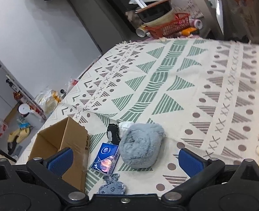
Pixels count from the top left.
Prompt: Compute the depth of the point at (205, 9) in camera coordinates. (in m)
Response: 0.497 m

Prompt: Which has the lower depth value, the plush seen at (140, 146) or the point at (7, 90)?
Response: the plush seen at (140, 146)

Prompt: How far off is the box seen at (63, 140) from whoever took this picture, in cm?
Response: 35.0 cm

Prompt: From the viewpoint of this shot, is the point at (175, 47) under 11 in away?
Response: no

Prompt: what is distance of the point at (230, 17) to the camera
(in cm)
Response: 69.0 cm

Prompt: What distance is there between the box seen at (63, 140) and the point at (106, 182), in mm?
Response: 136 mm

